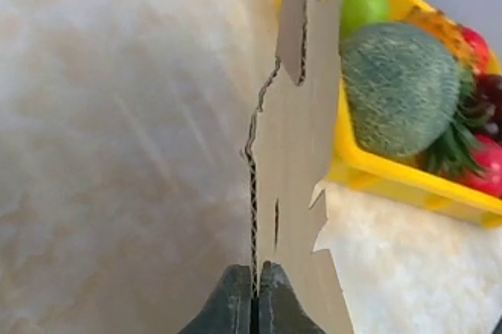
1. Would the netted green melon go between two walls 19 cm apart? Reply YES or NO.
YES
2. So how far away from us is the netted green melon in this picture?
Maybe 46.9 cm.
